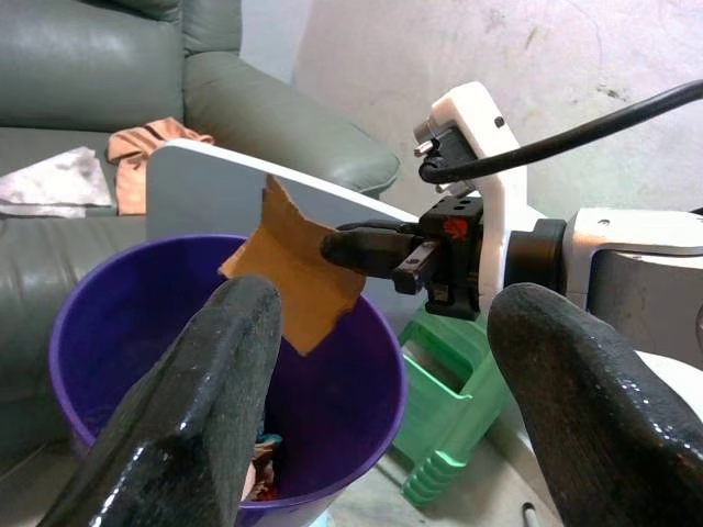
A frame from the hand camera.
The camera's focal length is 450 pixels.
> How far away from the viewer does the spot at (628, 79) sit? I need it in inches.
33.8 in.
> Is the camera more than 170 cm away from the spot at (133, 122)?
No.
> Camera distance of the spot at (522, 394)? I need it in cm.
9.0 cm.
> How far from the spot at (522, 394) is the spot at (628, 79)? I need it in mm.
991 mm.
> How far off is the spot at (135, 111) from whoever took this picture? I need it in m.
0.913 m.
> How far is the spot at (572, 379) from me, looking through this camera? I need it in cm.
7.0 cm.
